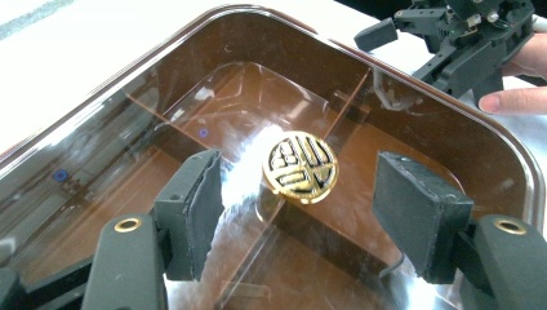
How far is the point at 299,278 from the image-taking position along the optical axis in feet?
0.588

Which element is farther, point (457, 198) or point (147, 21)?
point (147, 21)

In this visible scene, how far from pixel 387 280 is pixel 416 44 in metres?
0.259

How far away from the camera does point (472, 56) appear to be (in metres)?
0.196

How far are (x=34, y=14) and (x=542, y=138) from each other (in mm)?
507

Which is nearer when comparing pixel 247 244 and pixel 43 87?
pixel 247 244

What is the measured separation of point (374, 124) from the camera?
0.241 meters

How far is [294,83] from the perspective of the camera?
0.848 feet

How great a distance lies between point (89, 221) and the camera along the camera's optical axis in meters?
0.182

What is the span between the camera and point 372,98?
22.4 cm

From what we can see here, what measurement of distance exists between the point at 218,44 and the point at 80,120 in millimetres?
124

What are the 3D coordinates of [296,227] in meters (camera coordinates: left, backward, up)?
(-0.015, -0.188, -0.049)

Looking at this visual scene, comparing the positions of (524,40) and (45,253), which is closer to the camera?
(45,253)

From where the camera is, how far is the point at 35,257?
6.61 inches

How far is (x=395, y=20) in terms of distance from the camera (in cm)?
27.2

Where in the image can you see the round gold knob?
(299,167)

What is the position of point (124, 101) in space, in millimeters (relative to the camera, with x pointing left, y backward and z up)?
(96, -179, 35)

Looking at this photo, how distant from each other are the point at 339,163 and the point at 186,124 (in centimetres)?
12.7
